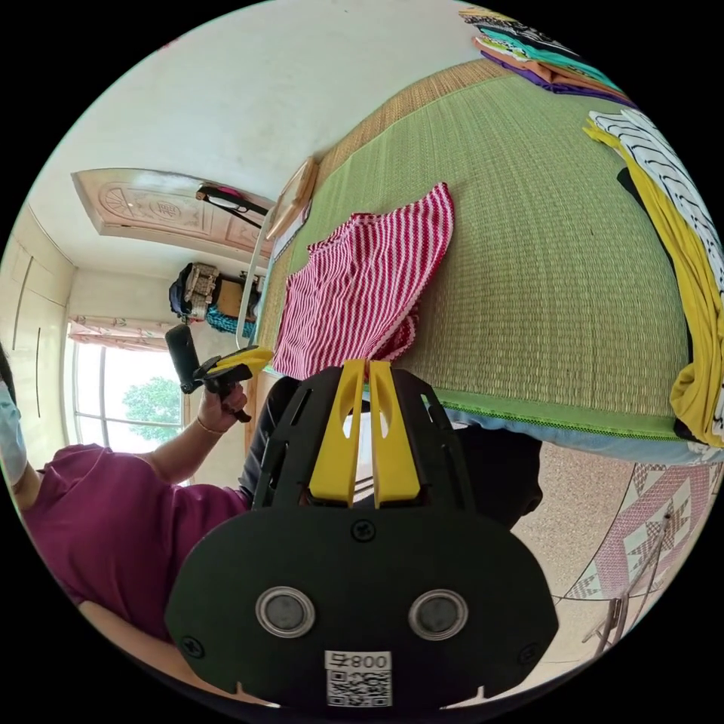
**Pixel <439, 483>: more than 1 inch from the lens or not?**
Yes.

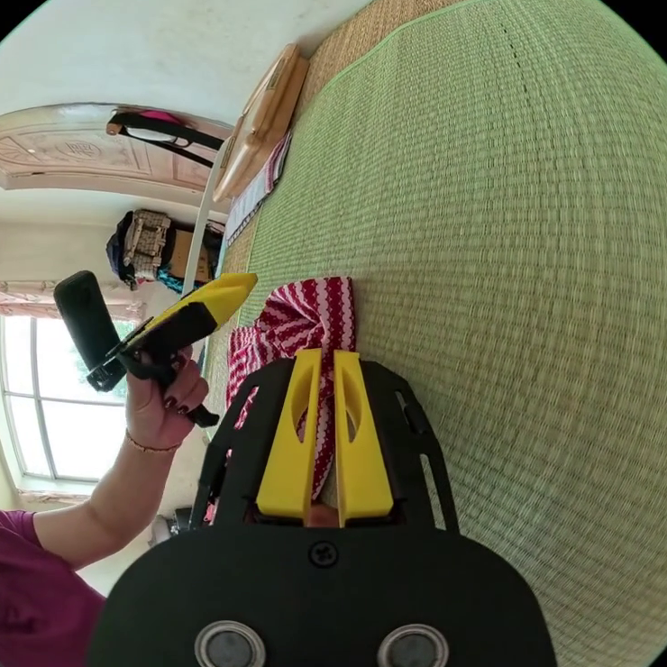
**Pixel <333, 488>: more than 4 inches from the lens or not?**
Yes.

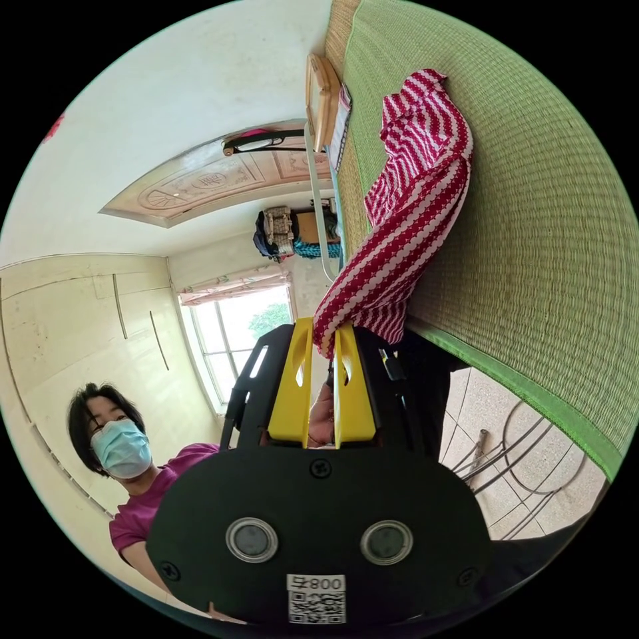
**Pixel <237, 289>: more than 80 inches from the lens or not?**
Yes.

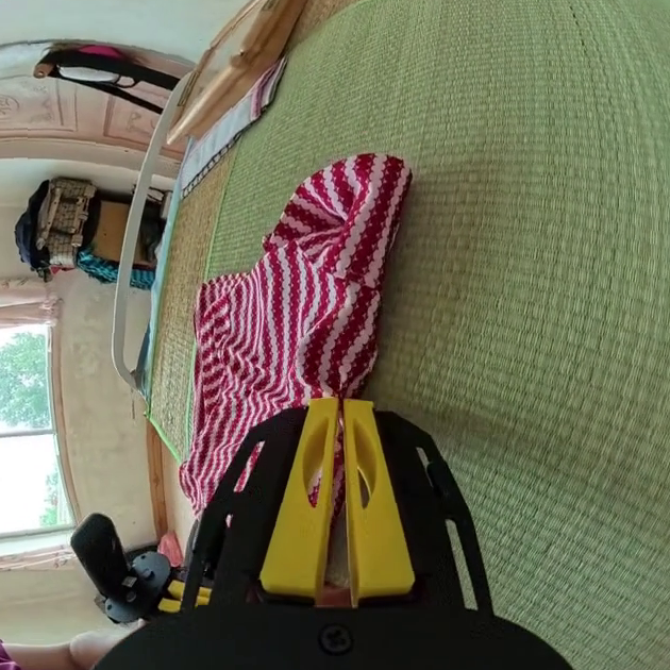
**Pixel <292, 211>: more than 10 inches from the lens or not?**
No.

